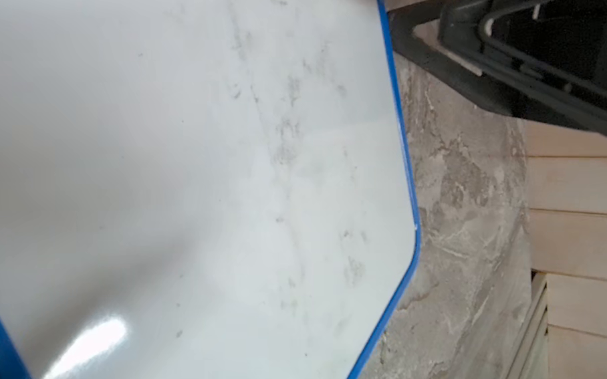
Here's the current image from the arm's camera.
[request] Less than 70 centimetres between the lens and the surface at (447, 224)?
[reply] yes
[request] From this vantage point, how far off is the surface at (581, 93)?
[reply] The camera is 19 centimetres from the surface at (581, 93).
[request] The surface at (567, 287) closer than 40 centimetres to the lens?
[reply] no
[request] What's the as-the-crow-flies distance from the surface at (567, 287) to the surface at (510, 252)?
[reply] approx 22 centimetres
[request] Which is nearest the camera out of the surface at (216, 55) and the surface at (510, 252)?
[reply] The surface at (216, 55) is closer.
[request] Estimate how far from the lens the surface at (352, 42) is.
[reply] About 21 centimetres.
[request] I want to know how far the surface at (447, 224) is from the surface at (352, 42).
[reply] About 17 centimetres apart.
